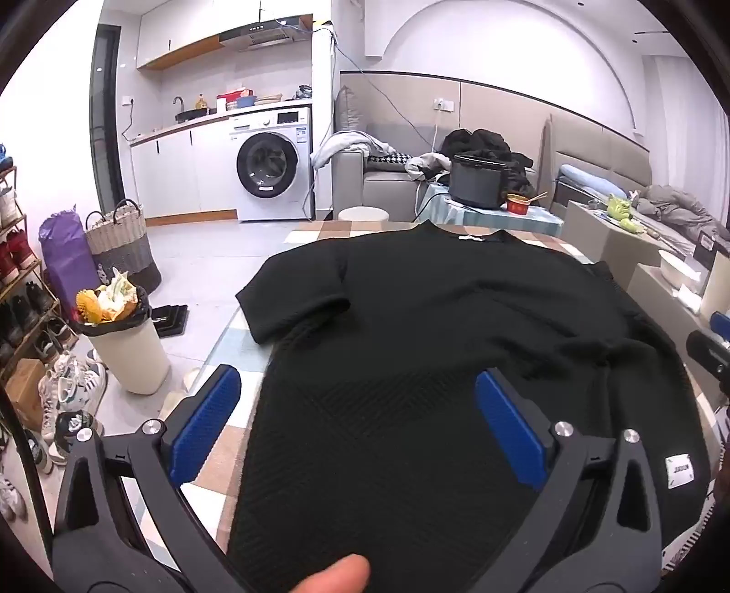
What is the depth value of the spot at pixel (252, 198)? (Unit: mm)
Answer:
2519 mm.
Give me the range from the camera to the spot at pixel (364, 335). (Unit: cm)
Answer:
29.9 cm.
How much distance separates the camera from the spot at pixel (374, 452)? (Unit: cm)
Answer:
17.9 cm.
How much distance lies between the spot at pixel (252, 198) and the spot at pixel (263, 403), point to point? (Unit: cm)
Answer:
265.8 cm.
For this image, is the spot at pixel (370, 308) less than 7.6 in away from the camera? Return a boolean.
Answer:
False
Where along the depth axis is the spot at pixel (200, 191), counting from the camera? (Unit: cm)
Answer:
266.4 cm.
